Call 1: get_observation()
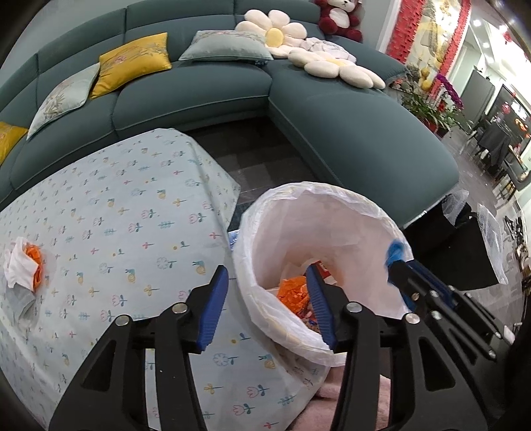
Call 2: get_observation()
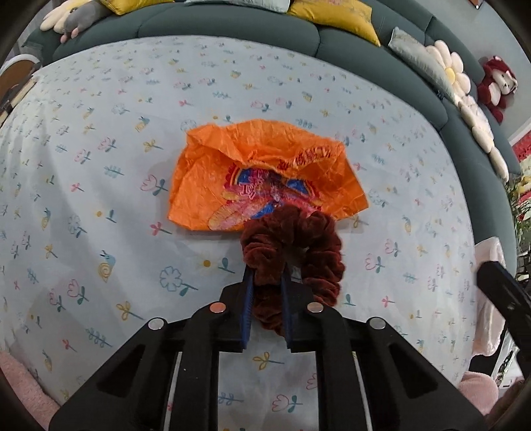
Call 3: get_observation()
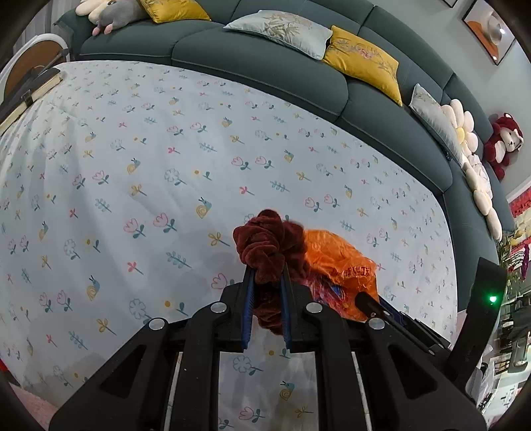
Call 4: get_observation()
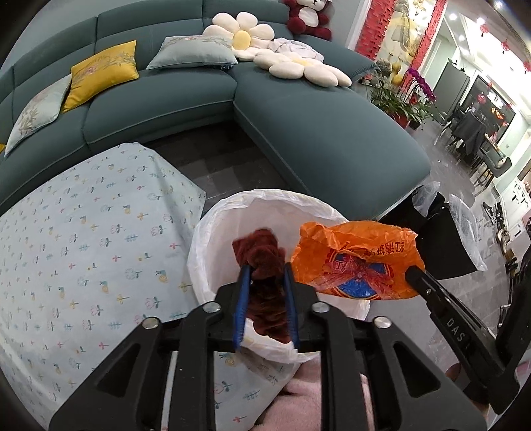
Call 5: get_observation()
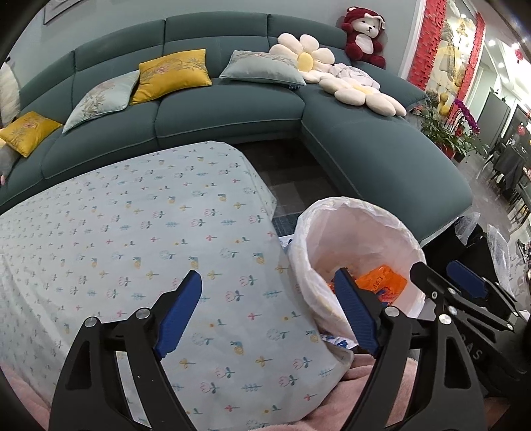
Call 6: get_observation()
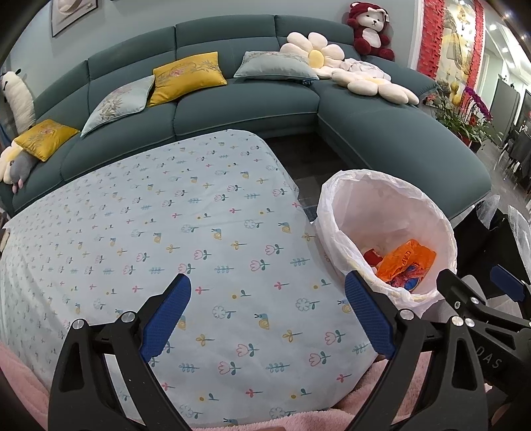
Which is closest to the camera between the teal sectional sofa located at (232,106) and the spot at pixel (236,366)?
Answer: The spot at pixel (236,366) is closer to the camera.
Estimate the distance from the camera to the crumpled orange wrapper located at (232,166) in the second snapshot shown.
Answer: I'd estimate 14.6 centimeters.
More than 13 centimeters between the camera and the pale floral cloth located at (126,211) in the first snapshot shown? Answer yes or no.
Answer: yes
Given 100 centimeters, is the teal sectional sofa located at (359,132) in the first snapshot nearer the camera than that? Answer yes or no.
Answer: yes
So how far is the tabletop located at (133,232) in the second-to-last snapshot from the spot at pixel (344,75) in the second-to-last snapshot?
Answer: Estimated: 149.4 centimeters.
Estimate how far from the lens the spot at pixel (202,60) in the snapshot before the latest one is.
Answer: The depth is 88.4 centimeters.
